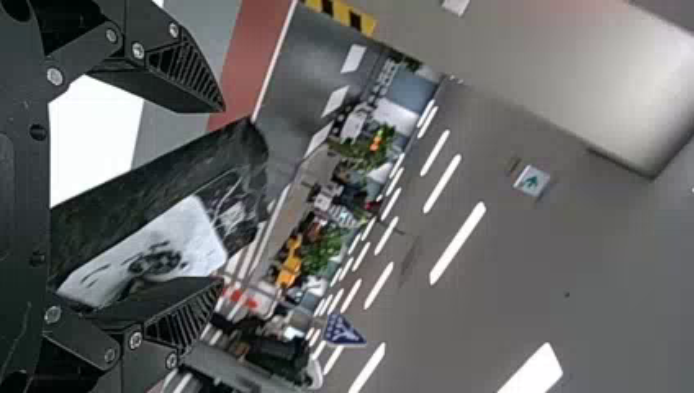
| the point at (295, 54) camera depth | 3.71 m |
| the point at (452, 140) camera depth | 7.78 m |
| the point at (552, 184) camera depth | 3.08 m |
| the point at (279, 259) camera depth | 9.32 m |
